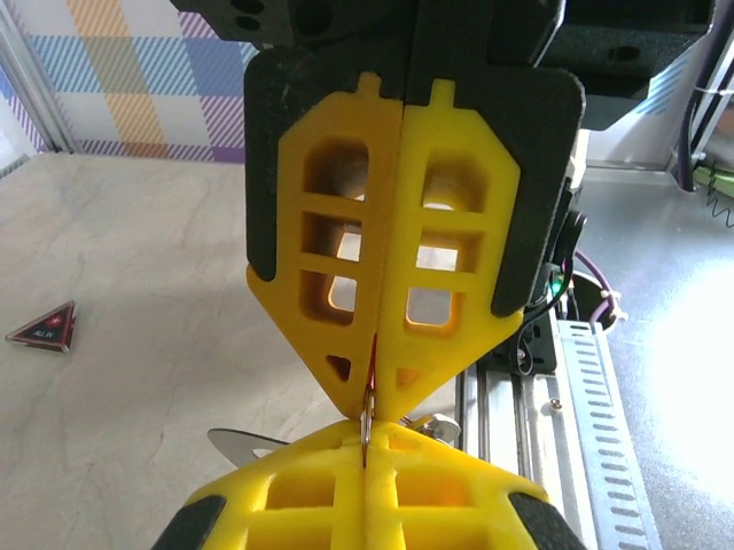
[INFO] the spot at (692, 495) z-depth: 0.324 meters
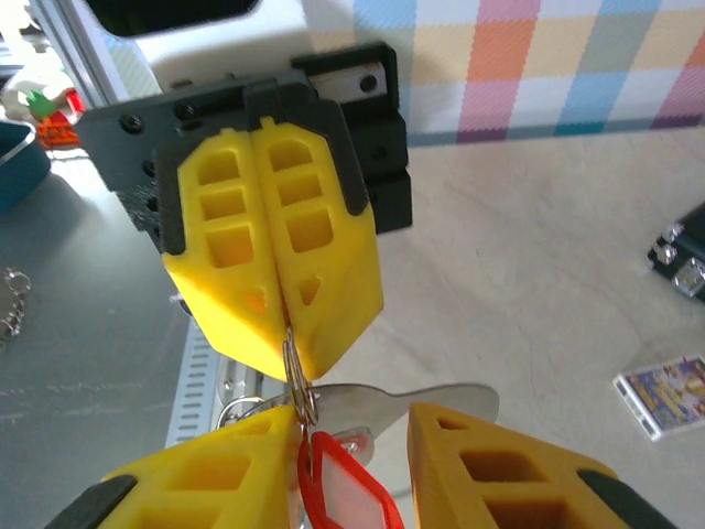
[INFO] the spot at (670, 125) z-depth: 0.771 meters
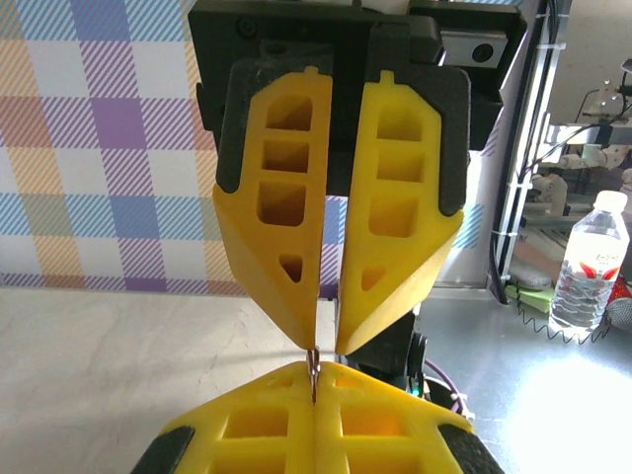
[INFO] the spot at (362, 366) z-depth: 0.424 meters
